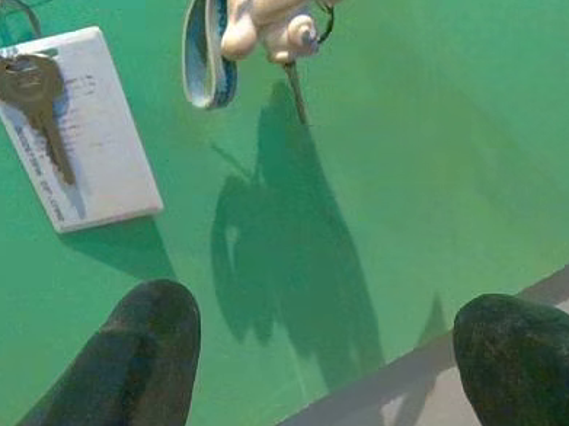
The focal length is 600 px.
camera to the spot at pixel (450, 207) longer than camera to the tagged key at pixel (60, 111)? yes
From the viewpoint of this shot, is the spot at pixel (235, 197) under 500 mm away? yes
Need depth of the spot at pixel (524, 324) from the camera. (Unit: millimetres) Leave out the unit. 84
